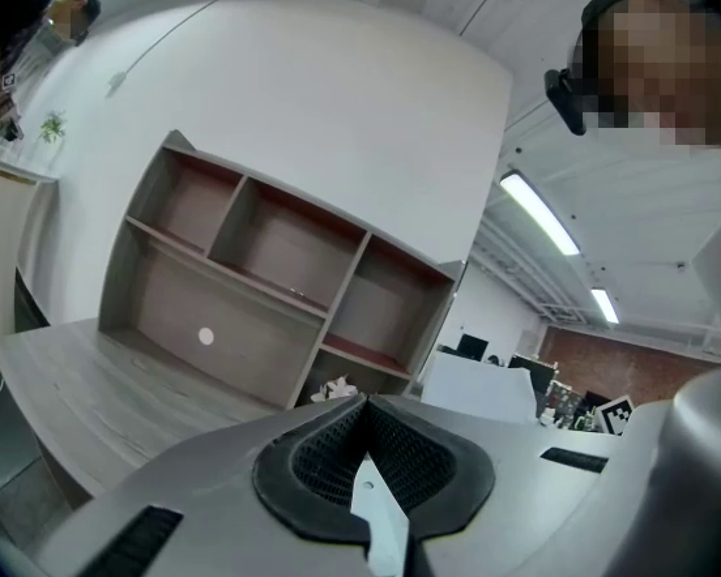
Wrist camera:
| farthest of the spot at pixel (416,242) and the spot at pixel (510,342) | The spot at pixel (510,342) |
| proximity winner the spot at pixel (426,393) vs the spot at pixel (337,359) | The spot at pixel (426,393) |
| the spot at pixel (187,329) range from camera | 0.471 meters |
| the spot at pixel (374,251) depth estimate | 0.556 meters |
